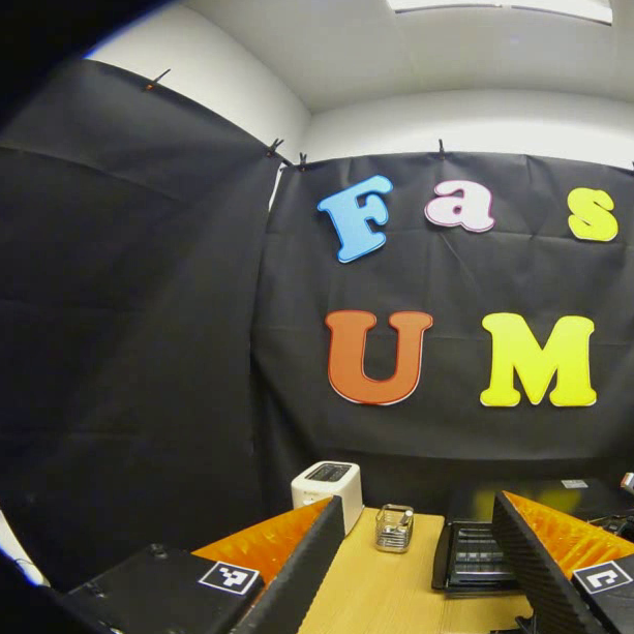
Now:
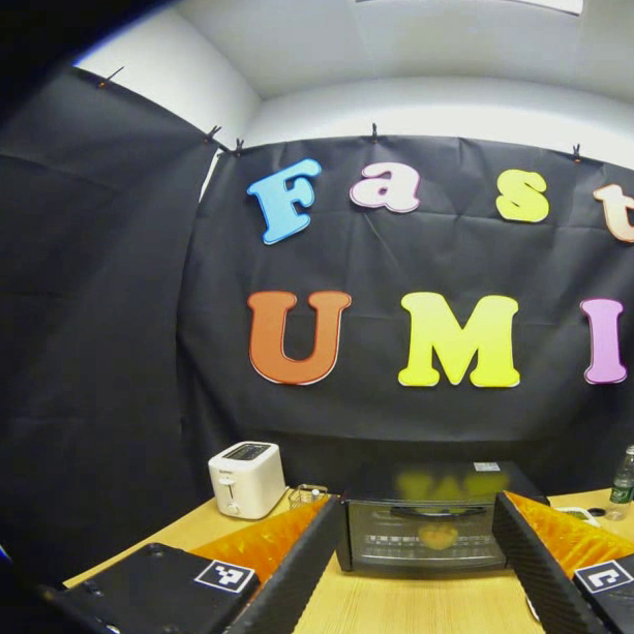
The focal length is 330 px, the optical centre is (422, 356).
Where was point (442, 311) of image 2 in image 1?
[522, 332]
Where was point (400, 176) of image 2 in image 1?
[473, 194]
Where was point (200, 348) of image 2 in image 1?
[274, 365]
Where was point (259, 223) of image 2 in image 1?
[332, 241]
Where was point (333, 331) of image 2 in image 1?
[415, 351]
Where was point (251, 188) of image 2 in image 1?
[322, 204]
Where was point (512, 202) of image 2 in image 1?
[583, 221]
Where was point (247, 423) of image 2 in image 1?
[327, 443]
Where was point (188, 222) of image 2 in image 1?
[258, 238]
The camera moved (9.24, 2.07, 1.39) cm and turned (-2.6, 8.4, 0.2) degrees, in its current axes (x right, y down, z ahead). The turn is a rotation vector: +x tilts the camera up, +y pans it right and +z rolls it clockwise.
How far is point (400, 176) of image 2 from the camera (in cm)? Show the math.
Match in image 1: (473, 194)
Lens distortion: too large to triangulate
Depth ~ 90.0 cm
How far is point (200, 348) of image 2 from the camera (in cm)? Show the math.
Match in image 1: (274, 365)
Lens distortion: too large to triangulate
Depth ~ 80.7 cm
